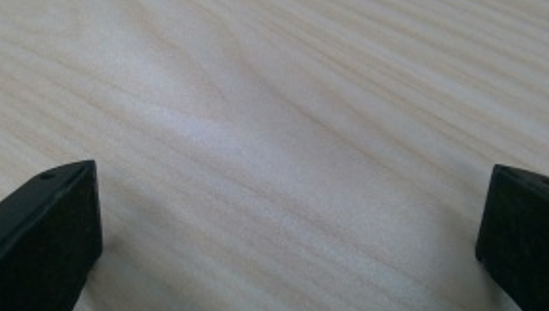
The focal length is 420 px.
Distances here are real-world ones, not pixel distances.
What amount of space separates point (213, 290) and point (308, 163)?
0.040m

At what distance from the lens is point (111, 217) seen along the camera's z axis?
10.2 cm

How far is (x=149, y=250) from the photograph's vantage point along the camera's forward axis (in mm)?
99

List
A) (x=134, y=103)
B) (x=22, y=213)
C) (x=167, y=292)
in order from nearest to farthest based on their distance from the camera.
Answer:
(x=22, y=213) < (x=167, y=292) < (x=134, y=103)

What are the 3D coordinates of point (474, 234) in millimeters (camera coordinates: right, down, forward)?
(49, 19, 106)

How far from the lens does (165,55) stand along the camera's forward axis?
12.5 centimetres

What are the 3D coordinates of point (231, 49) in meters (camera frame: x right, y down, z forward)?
(-0.013, -0.032, 0.127)

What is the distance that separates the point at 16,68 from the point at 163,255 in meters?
0.074

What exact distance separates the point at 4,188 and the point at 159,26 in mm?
65

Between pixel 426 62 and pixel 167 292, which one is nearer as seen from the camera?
pixel 167 292

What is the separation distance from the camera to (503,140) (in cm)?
11.9

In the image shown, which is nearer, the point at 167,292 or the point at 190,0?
the point at 167,292

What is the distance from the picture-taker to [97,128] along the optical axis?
112 mm

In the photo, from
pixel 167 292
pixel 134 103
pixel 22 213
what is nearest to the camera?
pixel 22 213

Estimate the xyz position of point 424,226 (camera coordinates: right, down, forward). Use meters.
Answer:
(0.037, 0.018, 0.106)

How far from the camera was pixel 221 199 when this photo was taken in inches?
4.15

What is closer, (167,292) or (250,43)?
(167,292)

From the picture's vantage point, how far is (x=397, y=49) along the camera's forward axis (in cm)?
13.1

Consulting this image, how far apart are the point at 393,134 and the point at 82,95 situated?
0.289 ft

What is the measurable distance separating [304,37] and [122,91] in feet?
0.188

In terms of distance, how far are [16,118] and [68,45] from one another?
0.092 feet

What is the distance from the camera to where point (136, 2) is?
5.25 inches

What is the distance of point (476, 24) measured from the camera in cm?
13.8
